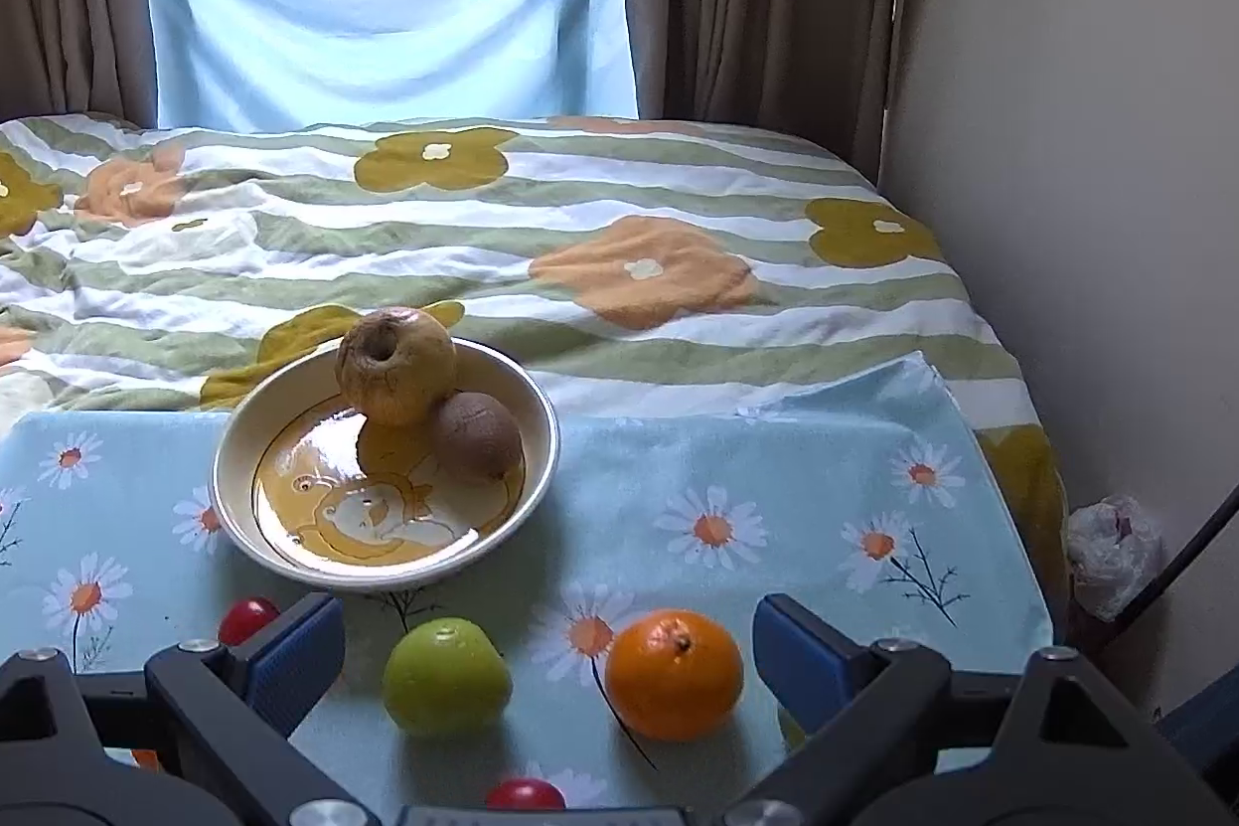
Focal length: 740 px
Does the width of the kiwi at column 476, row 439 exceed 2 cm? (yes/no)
Yes

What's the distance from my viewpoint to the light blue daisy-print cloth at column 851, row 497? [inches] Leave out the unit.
16.3

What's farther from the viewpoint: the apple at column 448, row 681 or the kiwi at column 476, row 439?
kiwi

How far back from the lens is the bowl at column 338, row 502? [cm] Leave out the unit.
40.6

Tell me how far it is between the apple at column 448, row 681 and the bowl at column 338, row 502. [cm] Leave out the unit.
15.5

